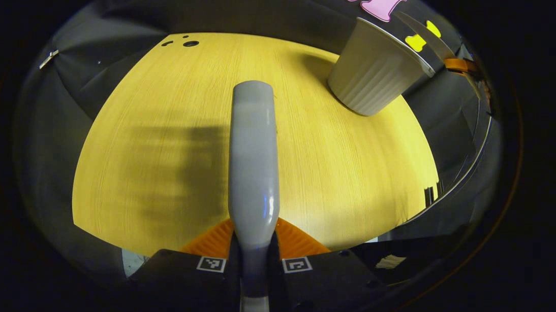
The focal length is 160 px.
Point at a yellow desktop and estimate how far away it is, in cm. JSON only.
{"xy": [159, 131], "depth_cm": 25.4}
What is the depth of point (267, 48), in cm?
46.1
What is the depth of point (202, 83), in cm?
32.8
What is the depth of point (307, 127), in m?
0.312
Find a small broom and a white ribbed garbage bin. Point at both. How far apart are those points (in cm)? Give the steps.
Small broom: pixel (253, 161), depth ≈ 11.2 cm
White ribbed garbage bin: pixel (373, 77), depth ≈ 25.0 cm
Offset in the image plane ≈ 30.5 cm
Depth offset = 25.0 - 11.2 = 13.8 cm
Distance = √(offset in the image plane² + depth offset²) = √(30.5² + 13.8²) = 33.5 cm
